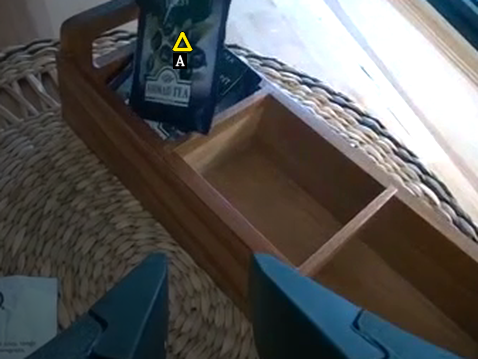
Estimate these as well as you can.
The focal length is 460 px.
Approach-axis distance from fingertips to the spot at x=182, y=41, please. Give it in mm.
approximately 120 mm

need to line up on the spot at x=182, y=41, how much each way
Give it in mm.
7 mm left, 46 mm up

